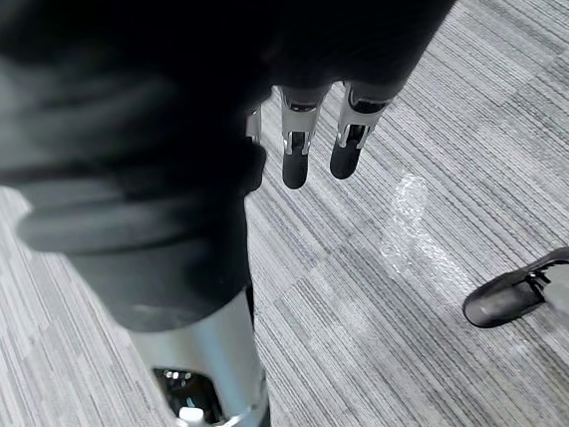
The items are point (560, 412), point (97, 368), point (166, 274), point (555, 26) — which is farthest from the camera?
point (97, 368)

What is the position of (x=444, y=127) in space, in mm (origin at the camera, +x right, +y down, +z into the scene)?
(318, -170, 616)

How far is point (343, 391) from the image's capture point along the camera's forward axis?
55.7 centimetres

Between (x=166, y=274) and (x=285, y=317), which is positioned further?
(x=285, y=317)

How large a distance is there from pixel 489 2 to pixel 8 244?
5.435 ft

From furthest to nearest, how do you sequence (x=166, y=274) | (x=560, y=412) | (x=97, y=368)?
(x=97, y=368), (x=560, y=412), (x=166, y=274)

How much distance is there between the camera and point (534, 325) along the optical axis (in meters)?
0.484

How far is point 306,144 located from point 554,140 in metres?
0.634

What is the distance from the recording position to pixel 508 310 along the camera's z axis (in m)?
0.492

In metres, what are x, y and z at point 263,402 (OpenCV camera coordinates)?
(-0.006, 0.054, 0.083)

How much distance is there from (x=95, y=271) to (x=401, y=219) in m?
0.590

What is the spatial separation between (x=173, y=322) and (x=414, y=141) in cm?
65.7

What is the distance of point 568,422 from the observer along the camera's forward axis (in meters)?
0.444

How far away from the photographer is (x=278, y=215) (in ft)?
2.284

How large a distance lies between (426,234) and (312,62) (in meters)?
0.570

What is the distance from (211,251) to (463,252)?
60.6 cm

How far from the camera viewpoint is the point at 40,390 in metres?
0.927

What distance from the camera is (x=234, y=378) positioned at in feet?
0.237

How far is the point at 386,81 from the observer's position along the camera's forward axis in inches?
3.08

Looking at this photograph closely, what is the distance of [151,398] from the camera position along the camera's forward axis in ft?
2.285

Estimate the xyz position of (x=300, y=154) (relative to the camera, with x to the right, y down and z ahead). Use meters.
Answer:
(0.008, -0.028, 0.146)

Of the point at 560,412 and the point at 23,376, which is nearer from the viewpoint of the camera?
the point at 560,412
